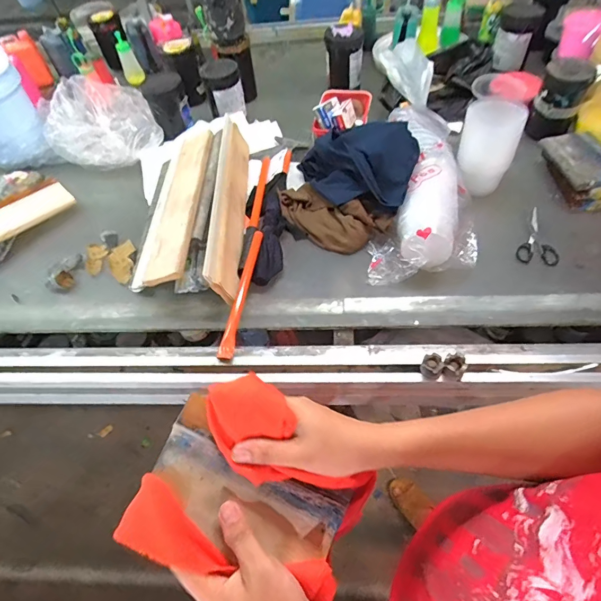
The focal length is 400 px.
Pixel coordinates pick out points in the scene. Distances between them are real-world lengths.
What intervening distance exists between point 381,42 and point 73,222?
40.43 inches

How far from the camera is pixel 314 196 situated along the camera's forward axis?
0.923 metres

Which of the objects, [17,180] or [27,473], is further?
[27,473]

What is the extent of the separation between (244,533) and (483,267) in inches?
25.53

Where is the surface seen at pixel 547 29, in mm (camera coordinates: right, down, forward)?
(642, -706, 1047)

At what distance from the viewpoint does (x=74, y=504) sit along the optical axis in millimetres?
1342

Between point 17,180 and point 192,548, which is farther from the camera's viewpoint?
point 17,180

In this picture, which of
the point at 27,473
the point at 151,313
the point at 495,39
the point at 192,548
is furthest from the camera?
the point at 27,473

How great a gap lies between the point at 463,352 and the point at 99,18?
4.617 feet

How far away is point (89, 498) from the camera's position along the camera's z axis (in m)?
1.356

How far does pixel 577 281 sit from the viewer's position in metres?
0.763

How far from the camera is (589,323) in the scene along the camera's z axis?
73.6cm

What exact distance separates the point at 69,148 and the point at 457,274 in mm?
980

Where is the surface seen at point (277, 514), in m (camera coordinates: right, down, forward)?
(-0.021, 0.200, 0.375)

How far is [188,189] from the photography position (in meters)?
0.886

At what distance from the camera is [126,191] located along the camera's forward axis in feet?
3.394

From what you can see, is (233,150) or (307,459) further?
(233,150)

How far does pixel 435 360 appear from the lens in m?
0.666

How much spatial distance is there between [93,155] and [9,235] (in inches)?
11.22

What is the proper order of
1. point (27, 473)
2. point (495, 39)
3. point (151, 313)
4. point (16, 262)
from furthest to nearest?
point (27, 473) → point (495, 39) → point (16, 262) → point (151, 313)

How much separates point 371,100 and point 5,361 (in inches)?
39.62

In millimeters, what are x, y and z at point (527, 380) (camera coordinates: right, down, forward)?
(367, 130, 652)

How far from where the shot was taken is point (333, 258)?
0.869 m
